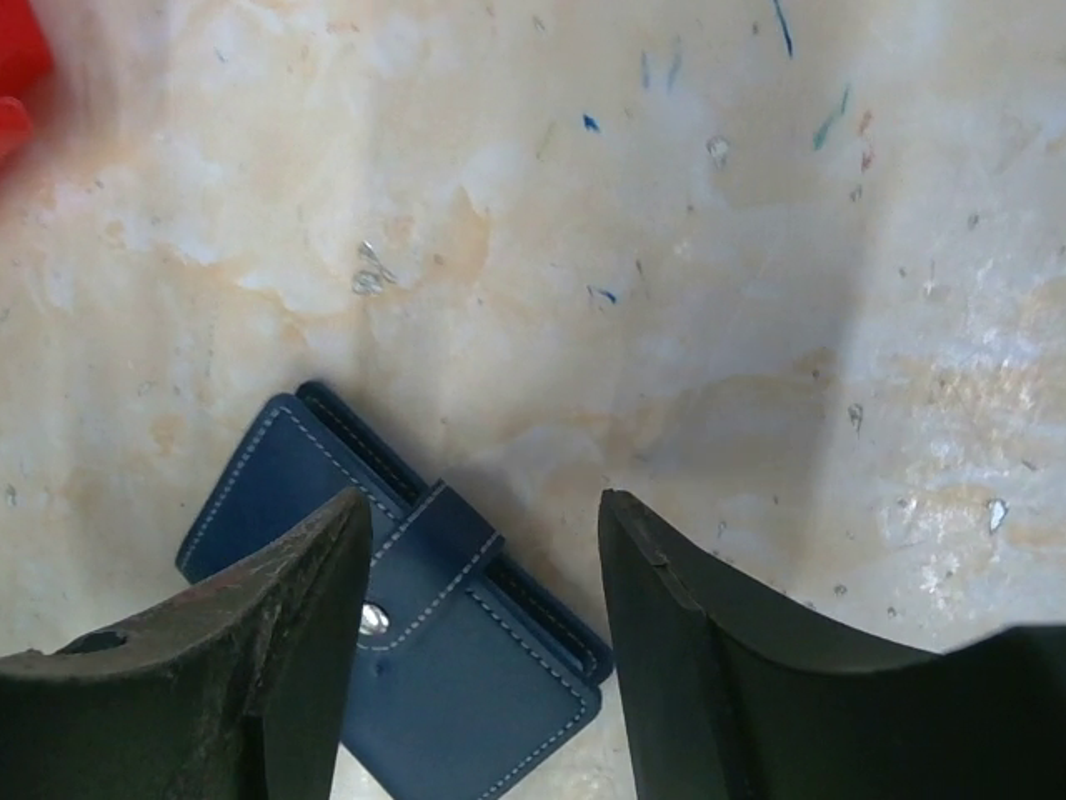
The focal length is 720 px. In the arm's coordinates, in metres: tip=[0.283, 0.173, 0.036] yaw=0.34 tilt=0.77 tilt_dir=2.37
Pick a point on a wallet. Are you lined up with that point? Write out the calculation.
Wallet: at (483, 665)
Where the gripper would land if it went straight down: (525, 476)
Offset right in the picture ≈ -0.004 m
Offset up in the picture ≈ -0.041 m
Picture right, in the arm's axes = (cos(yaw), sin(yaw)) = (cos(0.34), sin(0.34)) = (0.943, 0.333)
Picture up, in the arm's axes = (-sin(yaw), cos(yaw)) = (-0.333, 0.943)
Move = offset right · picture right + offset up · picture up = -0.004 · (0.943, 0.333) + (-0.041) · (-0.333, 0.943) = (0.010, -0.040) m
Goal = tip + move = (0.283, 0.173) + (0.010, -0.040) = (0.293, 0.133) m
Length of the move = √(0.010² + (-0.040)²) = 0.041 m
Lined up (within 0.02 m)? 0.041 ≥ 0.02, so no
